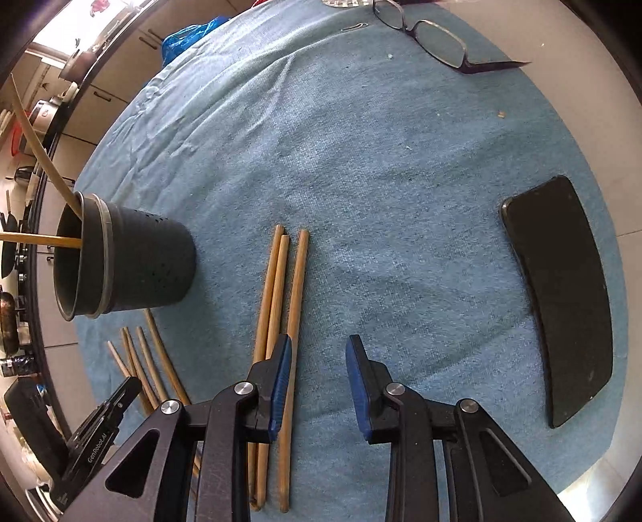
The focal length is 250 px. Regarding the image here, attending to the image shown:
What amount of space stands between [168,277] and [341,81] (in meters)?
0.20

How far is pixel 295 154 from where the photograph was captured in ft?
0.51

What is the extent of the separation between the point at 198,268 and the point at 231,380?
90 mm

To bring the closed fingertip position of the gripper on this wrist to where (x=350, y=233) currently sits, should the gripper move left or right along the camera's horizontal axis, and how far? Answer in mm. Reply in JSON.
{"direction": "right", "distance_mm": 19}

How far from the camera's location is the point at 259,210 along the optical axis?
162 millimetres

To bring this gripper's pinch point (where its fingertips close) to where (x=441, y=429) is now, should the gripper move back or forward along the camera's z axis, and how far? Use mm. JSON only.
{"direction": "back", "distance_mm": 68}

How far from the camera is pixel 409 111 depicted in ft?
0.43

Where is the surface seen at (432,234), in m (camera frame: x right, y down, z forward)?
(0.066, -0.025, 0.129)

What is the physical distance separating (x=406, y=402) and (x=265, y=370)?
5.2cm

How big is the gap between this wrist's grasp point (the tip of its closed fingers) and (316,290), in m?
0.04

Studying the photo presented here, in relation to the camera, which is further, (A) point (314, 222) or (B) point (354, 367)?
(A) point (314, 222)

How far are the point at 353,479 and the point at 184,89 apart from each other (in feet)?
1.41

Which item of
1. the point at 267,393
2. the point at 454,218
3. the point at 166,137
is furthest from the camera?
the point at 166,137

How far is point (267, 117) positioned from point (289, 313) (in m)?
0.15

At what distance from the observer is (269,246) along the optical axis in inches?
6.27

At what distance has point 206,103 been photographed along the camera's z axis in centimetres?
18.5

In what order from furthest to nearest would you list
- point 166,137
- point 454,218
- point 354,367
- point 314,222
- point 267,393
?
point 166,137 → point 314,222 → point 454,218 → point 354,367 → point 267,393

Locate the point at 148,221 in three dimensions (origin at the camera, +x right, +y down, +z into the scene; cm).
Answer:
(-11.7, -3.9, 13.9)

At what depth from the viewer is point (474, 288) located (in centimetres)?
12.1

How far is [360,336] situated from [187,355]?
0.14 metres

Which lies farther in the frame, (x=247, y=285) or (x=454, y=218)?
(x=247, y=285)

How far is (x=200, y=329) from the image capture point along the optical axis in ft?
0.58

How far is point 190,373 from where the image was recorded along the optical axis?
18.0 cm

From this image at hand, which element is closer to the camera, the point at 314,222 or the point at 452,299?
the point at 452,299

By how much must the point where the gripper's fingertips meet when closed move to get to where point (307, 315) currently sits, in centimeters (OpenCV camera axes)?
(-0.7, -1.3, 2.1)

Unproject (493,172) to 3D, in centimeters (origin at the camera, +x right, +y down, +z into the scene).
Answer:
(11.1, -6.6, 11.5)

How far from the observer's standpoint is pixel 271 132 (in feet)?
0.53
